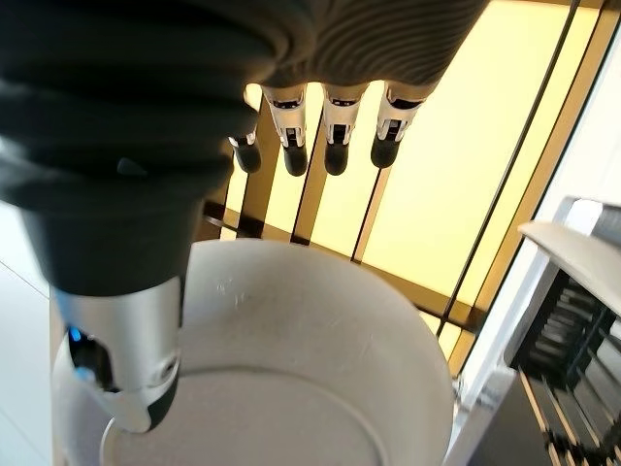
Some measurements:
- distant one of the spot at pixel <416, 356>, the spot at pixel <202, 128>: The spot at pixel <416, 356>.
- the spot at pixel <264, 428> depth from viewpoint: 13.2 cm.
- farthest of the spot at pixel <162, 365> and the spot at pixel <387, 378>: The spot at pixel <387, 378>.
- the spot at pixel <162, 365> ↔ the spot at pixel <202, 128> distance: 6.1 cm.
